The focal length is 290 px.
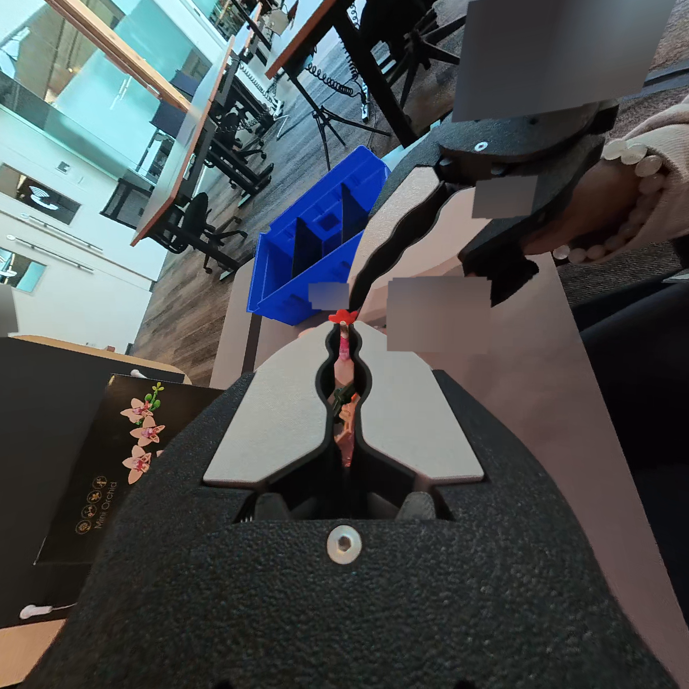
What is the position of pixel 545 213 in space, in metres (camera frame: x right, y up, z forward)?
(0.084, 0.055, 0.121)

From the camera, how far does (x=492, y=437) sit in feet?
0.238

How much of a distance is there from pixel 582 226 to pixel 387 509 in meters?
0.274

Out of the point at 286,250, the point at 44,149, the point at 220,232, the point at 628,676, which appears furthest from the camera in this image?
the point at 44,149

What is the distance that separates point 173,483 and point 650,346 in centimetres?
49.7

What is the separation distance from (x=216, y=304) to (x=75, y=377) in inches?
101.62

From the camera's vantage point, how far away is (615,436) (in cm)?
24.2

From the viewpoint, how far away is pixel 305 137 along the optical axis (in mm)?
2786

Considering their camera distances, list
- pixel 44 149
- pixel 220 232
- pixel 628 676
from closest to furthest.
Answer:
pixel 628 676, pixel 220 232, pixel 44 149

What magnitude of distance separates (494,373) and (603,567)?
0.571ft

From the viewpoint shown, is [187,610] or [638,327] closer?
[187,610]

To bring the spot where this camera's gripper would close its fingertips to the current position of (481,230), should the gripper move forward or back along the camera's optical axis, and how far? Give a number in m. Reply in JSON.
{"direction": "back", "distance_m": 0.020}

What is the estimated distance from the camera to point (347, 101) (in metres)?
2.450

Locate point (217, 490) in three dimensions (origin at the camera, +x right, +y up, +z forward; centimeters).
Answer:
(-2.8, -3.2, 6.3)

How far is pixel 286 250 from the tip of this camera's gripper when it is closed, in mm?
576

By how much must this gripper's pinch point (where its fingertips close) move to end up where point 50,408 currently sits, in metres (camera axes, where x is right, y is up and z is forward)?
(-0.357, -0.086, 0.206)

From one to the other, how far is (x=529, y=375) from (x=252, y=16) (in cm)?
536.7

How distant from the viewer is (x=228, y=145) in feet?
10.345

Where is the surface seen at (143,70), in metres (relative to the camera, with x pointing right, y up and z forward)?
(-2.263, 3.081, 3.246)

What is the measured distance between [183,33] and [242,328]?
687.7 cm

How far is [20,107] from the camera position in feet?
12.224

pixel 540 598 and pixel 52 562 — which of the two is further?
pixel 52 562

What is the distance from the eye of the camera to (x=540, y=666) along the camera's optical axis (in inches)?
1.48

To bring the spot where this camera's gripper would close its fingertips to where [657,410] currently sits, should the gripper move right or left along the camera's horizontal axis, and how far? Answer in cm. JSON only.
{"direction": "right", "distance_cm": 36.2}

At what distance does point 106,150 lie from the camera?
13.844 feet

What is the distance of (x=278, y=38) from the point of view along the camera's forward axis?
143.9 centimetres
